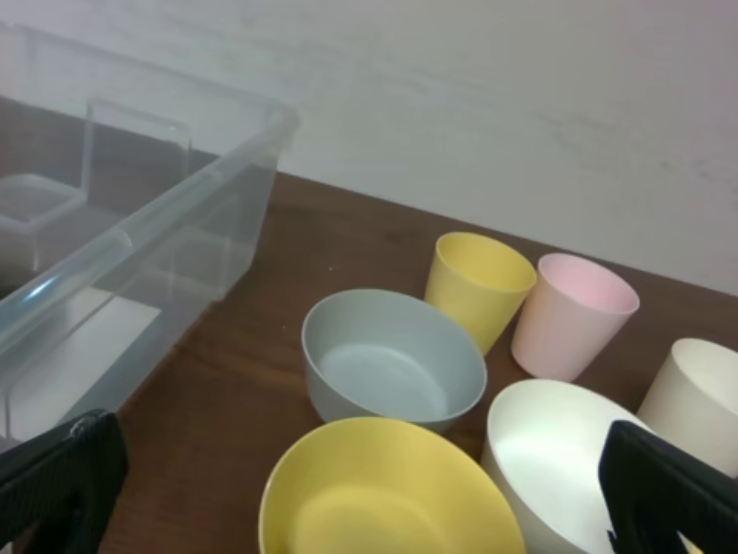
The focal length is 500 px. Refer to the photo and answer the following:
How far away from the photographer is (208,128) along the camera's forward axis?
0.39 meters

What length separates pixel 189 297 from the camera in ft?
1.05

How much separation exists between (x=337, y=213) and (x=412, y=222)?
0.09 m

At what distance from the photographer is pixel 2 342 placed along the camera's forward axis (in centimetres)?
14.1

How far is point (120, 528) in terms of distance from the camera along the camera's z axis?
0.23 m

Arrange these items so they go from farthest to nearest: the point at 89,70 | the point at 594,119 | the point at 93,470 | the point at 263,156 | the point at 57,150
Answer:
1. the point at 594,119
2. the point at 57,150
3. the point at 89,70
4. the point at 263,156
5. the point at 93,470

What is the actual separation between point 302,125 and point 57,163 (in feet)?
0.85

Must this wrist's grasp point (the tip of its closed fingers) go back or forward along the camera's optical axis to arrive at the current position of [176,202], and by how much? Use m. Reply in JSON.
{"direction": "forward", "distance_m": 0.131}

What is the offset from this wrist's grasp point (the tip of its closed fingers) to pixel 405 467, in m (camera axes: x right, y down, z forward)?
(0.022, 0.066, 0.169)

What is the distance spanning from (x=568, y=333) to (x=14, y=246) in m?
0.42

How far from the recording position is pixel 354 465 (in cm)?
26.3

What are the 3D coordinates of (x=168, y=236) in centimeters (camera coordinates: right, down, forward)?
(-9.2, -1.9, 22.6)

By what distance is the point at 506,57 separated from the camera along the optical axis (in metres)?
0.52

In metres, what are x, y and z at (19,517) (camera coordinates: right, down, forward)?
(-0.048, 0.033, 0.066)

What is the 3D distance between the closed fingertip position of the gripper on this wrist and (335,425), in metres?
0.16

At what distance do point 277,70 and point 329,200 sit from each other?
15.6 cm

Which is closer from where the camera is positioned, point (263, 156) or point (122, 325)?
point (122, 325)

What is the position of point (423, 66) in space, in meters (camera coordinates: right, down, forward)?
(0.059, -0.225, 0.534)

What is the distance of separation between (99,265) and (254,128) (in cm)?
23.1

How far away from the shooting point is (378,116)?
0.57 metres

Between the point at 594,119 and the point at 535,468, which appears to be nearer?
the point at 535,468

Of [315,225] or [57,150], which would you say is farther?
[315,225]

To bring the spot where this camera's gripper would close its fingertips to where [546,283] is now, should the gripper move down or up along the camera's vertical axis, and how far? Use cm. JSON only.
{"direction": "up", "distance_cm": 2.9}

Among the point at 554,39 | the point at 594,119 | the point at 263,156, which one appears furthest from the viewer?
the point at 594,119

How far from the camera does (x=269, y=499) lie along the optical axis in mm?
219

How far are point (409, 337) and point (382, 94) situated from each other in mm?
309

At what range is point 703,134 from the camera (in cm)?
54.1
